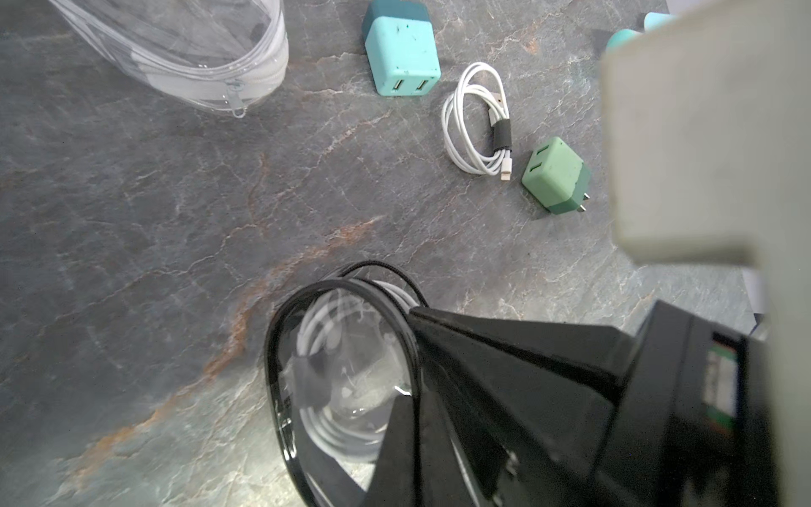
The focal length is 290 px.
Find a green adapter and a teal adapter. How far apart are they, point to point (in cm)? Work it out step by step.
Green adapter: at (556, 178), depth ~ 22.2 cm
Teal adapter: at (398, 28), depth ~ 17.4 cm
Difference across the image ~ 14.2 cm
Depth difference = 22.2 - 17.4 = 4.8 cm
Distance = sqrt(difference across the image**2 + depth difference**2) = sqrt(14.2**2 + 4.8**2) = 15.0 cm
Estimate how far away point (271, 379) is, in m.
0.147
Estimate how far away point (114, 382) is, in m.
0.126
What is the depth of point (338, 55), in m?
0.185
